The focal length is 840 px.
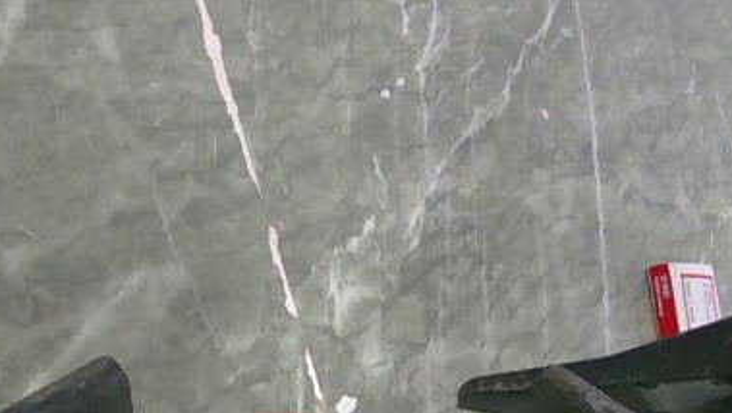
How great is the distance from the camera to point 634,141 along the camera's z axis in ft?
1.379

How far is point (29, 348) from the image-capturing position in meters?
0.215

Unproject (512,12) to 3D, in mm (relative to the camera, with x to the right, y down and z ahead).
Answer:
(67, -88, 389)

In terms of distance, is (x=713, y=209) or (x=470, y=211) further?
(x=713, y=209)

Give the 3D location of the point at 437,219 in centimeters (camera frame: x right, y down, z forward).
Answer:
(2.7, 0.5, 31.9)

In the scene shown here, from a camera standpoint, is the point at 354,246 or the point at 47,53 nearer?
the point at 47,53

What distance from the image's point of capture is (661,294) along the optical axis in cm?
38.4

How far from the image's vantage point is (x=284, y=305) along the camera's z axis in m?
0.266

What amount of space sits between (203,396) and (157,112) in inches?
3.48

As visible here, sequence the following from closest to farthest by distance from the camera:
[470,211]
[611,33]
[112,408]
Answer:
[112,408]
[470,211]
[611,33]

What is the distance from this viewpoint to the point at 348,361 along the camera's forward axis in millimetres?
274

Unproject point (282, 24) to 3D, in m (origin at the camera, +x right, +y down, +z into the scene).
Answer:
(-0.030, -0.064, 0.302)

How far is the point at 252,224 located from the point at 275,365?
4.6cm

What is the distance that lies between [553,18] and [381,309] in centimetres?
19.2

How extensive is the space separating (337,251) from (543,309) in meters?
0.104

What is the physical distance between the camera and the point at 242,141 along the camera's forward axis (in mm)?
277

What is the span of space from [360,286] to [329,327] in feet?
0.067

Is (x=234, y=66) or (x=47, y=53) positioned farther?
(x=234, y=66)

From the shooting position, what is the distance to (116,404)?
14.0 centimetres

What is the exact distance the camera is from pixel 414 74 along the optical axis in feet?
1.102

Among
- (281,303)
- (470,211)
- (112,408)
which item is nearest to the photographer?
(112,408)

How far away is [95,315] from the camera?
22.8cm

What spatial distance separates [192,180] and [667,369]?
14.9cm
